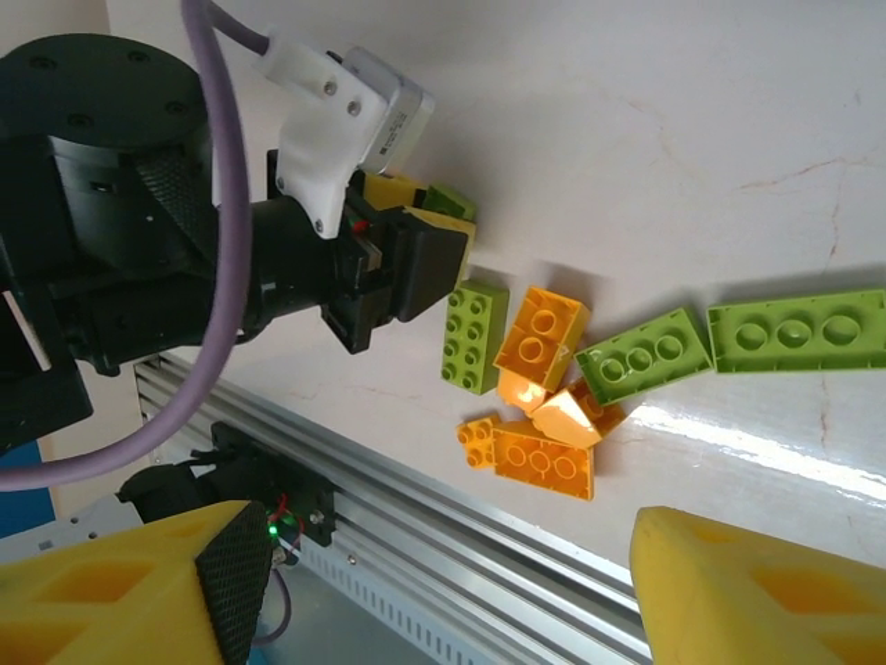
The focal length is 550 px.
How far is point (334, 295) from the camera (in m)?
0.269
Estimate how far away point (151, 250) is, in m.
0.184
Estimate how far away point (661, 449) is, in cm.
28.5
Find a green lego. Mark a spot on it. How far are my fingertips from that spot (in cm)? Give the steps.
Where the fingertips would meet: pixel (448, 527), depth ≈ 9.4 cm
Green lego: pixel (823, 331), depth ≈ 21.8 cm
Forward = object depth − fingertip depth = 21.8 − 9.4 = 12.4 cm
Right of the fingertips ≈ 15.3 cm
Down from the fingertips ≈ -3.4 cm
Straight-line distance = √(forward² + right² + down²) = √(12.4² + 15.3² + (-3.4)²) = 20.0 cm
